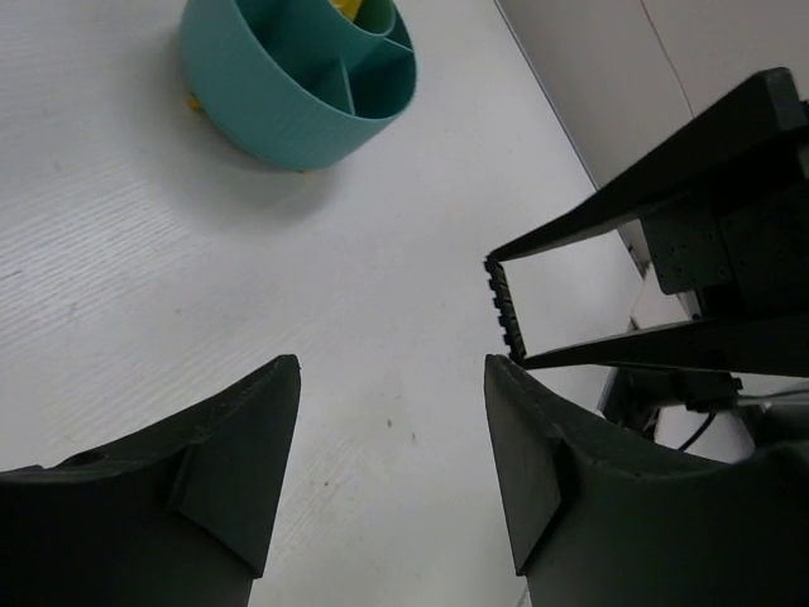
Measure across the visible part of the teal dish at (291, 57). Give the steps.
True size ≈ 15.3 cm
Edges: (190, 85), (415, 85)
Size in the image = 415 − 190 = 225 px
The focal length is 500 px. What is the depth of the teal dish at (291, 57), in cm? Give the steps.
Distance = focal length × true size / size in the image = 500 × 15.3 / 225 = 34.0 cm
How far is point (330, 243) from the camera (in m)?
0.39
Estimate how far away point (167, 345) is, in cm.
28.8
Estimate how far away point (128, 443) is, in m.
0.08
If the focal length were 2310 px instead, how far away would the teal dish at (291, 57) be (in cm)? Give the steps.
Distance = focal length × true size / size in the image = 2310 × 15.3 / 225 = 157.1 cm
